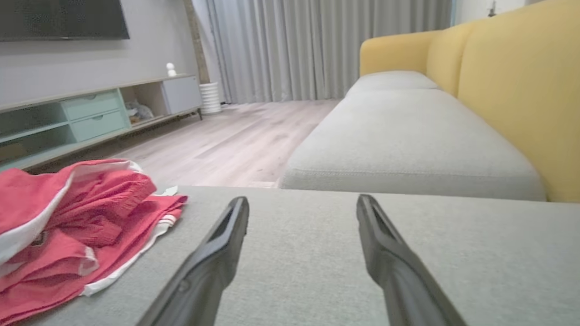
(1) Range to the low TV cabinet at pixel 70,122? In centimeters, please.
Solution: Its depth is about 185.8 centimeters.
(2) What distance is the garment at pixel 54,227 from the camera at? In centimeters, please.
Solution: Approximately 31.2 centimeters.
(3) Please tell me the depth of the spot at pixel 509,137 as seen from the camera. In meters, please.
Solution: That's 0.741 meters.
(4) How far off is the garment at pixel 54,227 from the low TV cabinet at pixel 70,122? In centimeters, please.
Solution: The distance is about 198.0 centimeters.
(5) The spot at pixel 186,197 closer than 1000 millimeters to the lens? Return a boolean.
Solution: true
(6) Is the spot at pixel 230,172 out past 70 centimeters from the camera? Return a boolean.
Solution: true
